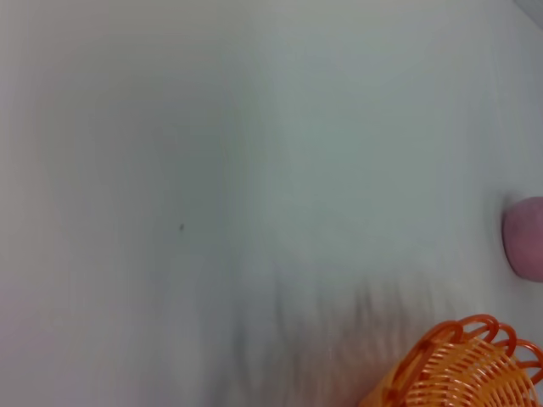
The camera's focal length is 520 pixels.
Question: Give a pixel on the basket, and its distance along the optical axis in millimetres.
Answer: <462, 364>, 219 millimetres

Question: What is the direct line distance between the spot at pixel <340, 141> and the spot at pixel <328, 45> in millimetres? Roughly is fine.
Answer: I get 53 millimetres.

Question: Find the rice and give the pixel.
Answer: I can't see the rice here.

